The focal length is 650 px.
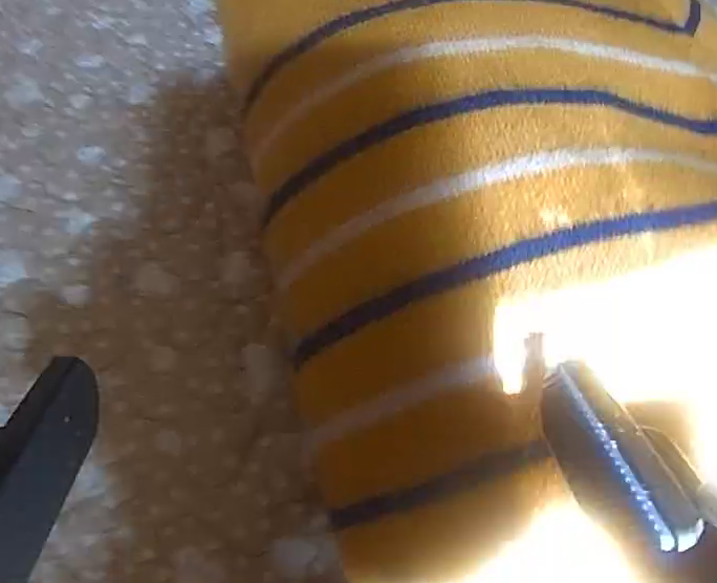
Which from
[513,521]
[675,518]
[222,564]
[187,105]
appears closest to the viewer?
[675,518]

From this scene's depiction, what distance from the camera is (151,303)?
0.643 feet

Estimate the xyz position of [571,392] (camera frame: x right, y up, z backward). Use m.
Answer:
(0.036, -0.018, -0.106)

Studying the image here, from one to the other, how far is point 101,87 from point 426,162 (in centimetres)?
16.9

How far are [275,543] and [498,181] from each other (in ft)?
0.35

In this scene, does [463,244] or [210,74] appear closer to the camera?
[463,244]

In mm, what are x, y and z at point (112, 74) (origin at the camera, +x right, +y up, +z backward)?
(-103, 89, -247)

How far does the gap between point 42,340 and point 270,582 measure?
10.1cm

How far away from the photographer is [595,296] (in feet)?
0.44

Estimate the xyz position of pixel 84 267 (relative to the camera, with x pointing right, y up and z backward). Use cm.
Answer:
(-9.0, 0.6, -20.1)

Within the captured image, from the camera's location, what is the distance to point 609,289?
13.5 centimetres

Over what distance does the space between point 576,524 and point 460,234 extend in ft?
0.21

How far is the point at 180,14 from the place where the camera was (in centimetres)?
26.8

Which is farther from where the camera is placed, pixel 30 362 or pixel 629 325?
pixel 30 362

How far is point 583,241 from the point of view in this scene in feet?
0.45

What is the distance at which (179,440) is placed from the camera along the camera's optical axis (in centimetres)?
17.5

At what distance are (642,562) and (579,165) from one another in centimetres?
9.4

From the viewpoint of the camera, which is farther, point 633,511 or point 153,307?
point 153,307

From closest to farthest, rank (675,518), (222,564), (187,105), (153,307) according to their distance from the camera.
(675,518), (222,564), (153,307), (187,105)

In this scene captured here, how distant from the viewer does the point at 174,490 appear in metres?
0.17

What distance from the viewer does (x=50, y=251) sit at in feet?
0.67

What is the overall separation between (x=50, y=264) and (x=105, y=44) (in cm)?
11.6

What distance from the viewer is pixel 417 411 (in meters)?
0.13
